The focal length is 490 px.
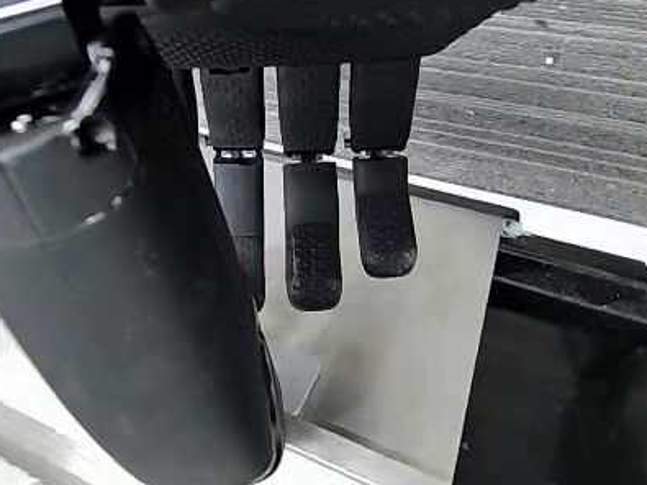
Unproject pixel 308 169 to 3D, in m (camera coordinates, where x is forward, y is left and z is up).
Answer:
(0.160, 0.005, 0.024)

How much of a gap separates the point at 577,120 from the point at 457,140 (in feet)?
0.415

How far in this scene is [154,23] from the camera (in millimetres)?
61

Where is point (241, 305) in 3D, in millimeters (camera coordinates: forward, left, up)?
(76, 13, -10)

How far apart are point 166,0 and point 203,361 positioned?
46 millimetres

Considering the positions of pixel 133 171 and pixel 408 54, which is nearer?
pixel 133 171

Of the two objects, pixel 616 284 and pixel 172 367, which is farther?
pixel 616 284

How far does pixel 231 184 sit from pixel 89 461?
9.0 cm

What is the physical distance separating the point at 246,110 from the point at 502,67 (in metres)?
0.532

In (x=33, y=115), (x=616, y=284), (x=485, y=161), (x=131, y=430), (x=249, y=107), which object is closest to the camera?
(x=33, y=115)

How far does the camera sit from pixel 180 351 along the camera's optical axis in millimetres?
65

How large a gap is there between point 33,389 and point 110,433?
103 millimetres

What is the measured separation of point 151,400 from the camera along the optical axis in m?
0.066

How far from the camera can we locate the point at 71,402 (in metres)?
0.063

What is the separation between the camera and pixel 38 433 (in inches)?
5.49

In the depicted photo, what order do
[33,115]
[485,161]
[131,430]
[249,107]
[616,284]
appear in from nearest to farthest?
[33,115], [131,430], [249,107], [616,284], [485,161]

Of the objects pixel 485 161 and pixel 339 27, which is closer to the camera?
pixel 339 27

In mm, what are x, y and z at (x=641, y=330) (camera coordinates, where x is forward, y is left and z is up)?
(420, -247, -69)

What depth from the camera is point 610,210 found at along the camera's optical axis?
2.035 feet

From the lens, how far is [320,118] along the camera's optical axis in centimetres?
14.9

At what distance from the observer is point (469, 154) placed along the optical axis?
64.5cm

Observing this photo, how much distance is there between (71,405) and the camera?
0.064 meters
